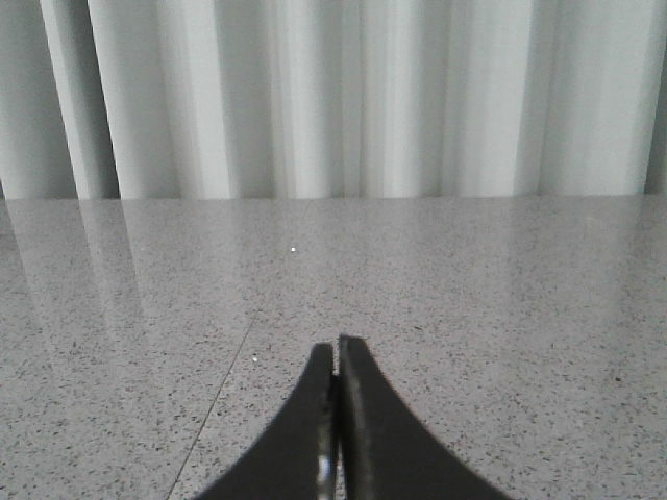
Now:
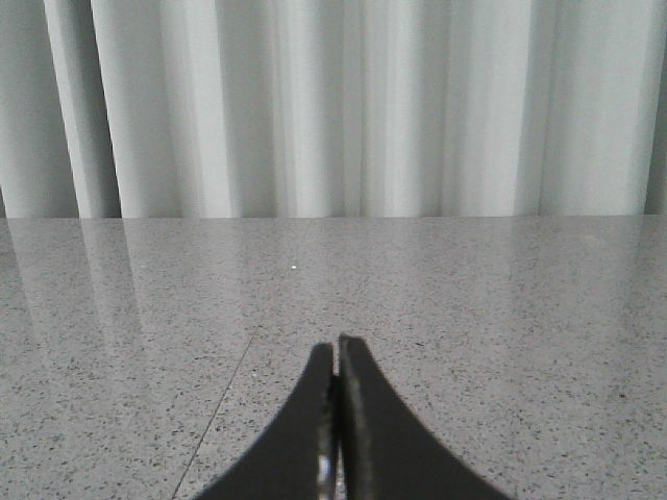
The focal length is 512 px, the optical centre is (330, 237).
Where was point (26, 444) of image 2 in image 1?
[30, 429]
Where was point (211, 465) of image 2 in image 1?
[212, 449]
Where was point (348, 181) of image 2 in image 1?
[347, 162]
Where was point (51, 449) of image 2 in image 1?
[55, 434]
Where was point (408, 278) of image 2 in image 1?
[407, 261]
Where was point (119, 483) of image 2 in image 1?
[122, 468]
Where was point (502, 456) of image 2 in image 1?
[499, 440]
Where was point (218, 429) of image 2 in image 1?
[219, 414]
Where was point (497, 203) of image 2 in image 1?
[497, 184]
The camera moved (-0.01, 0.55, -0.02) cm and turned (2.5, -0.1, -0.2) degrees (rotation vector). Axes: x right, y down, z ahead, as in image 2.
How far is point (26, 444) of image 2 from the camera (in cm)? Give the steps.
Match in image 1: (30, 429)
Lens distortion: small
With the camera's turn undone = (30, 429) rotated by (-2.5, 0.1, 0.2) degrees = (25, 454)
Shift in y = 454 − 444 = 10 px
Pixels from centre = 454 − 237 = 217 px
Depth = (focal length × move down − pixels from centre × move ahead) / shift = (512 × 0.55 − 217 × (-0.02)) / 10 = (281.6 − (-4.34)) / 10 = 285.94 / 10 = 28.6 cm
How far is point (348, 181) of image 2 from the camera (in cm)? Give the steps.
Match in image 1: (347, 162)
Lens distortion: small
With the camera's turn undone = (347, 162) rotated by (-2.5, 0.1, 0.2) degrees = (348, 185)
Shift in y = 185 − 181 = 4 px, too small to triangulate
Depth ≈ 71.8 cm
